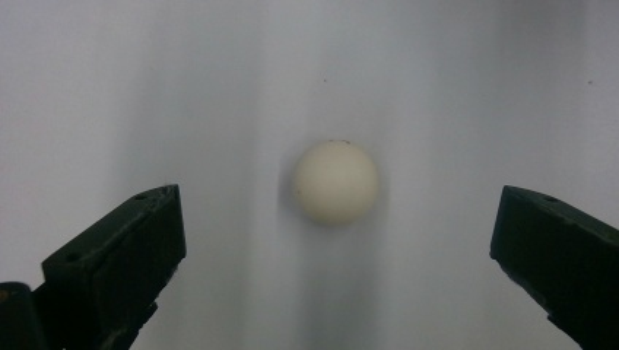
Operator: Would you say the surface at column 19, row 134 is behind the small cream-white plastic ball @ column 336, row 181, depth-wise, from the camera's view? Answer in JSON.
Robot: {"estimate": true}
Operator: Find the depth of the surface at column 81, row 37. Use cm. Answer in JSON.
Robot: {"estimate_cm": 19.4}
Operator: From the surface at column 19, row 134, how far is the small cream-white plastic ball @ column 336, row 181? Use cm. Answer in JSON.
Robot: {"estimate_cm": 20.1}
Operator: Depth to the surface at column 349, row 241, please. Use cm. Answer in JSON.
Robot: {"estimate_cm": 16.8}
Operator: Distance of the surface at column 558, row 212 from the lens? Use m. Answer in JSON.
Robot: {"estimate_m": 0.061}
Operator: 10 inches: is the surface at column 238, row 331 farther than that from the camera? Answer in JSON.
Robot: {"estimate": false}
